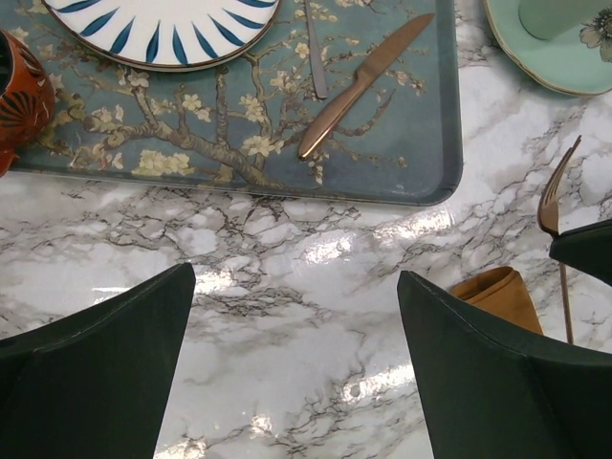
Question: If x increases rightward in the image, is the image x of the copper knife at pixel column 381, row 57 minus the image x of the copper-gold fork at pixel column 549, row 201 negative or positive?
Answer: negative

Question: In the camera image, does the copper knife at pixel column 381, row 57 fail to be on the gripper's left?
Answer: yes

Question: Would the copper-gold fork at pixel column 549, row 201 need a longer hook than the copper knife at pixel column 381, row 57 to pull it in to the camera?
Answer: no

Question: Turning the camera which way, right or left, would succeed in moving the copper-gold fork at pixel column 549, row 201 toward the centre of the frame?
Answer: right

